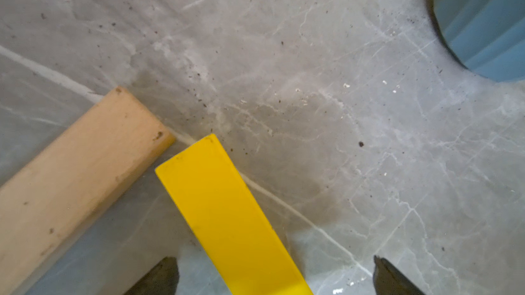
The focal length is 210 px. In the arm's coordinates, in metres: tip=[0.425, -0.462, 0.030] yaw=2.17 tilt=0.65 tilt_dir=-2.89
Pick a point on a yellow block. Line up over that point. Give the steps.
Yellow block: at (231, 232)
Where the gripper would land: (269, 266)
Error right in the image ≈ -0.017 m
Error up in the image ≈ 0.015 m
Image right, in the arm's axes = (cos(yaw), sin(yaw)) = (cos(2.17), sin(2.17)) = (-0.564, 0.826)
Image up, in the arm's axes = (-sin(yaw), cos(yaw)) = (-0.826, -0.564)
Move = error right × image right + error up × image up = -0.017 × (-0.564, 0.826) + 0.015 × (-0.826, -0.564) = (-0.003, -0.023) m
Target = tip + move = (0.425, -0.462) + (-0.003, -0.023) = (0.422, -0.485) m
Length of the move = √((-0.003)² + (-0.023)²) = 0.023 m
Lined up before the move (within 0.02 m)? 0.023 ≥ 0.02, so no
